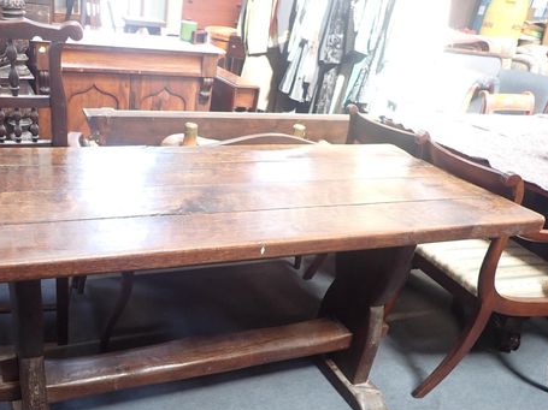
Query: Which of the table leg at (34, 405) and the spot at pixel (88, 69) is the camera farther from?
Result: The spot at pixel (88, 69), it's more distant.
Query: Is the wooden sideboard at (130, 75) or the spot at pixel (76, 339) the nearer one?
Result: It looks like the spot at pixel (76, 339) is nearer.
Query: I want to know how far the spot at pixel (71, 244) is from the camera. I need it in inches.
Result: It's 56.8 inches away.
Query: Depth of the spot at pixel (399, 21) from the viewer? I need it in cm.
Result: About 406.1 centimeters from the camera.
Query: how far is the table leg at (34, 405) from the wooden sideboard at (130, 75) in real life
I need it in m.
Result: It comes to 2.051 meters.
